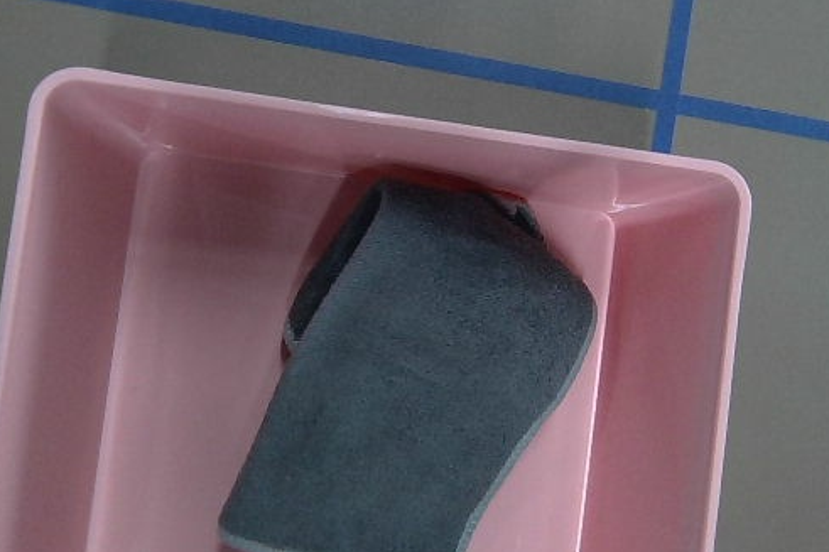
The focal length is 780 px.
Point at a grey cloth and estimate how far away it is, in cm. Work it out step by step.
Pixel: (441, 331)
Edge pixels: (289, 346), (535, 431)
Apparent span = √((535 − 289)² + (431 − 346)²) = 260 px
True span ≈ 11.2 cm
Distance from the camera = focal length × true span / apparent span = 780 × 11.2 / 260 = 33.6 cm
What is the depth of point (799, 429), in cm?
38.8
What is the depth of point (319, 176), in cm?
35.9
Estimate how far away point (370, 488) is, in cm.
32.8
